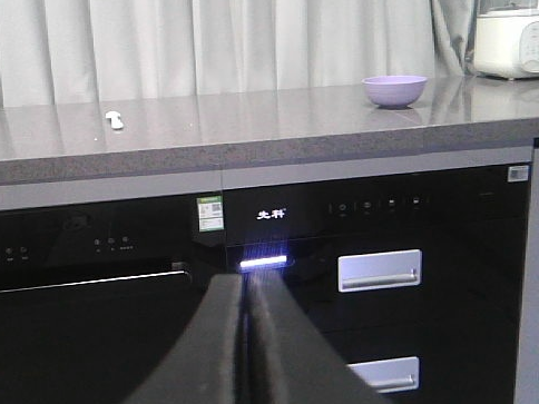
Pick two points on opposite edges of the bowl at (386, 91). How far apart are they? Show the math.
Physical size: about 11.2 cm
Edges: (365, 91), (421, 91)
Size in pixels = 421 - 365 = 56 px
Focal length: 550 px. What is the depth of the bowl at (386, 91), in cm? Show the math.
Depth = focal length * physical size / size in pixels = 550 * 11.2 / 56 = 110.0 cm
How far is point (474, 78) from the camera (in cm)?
154.8
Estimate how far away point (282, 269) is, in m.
1.05
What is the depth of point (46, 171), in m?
0.94
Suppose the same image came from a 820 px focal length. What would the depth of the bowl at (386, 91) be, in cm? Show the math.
Depth = focal length * physical size / size in pixels = 820 * 11.2 / 56 = 164.0 cm
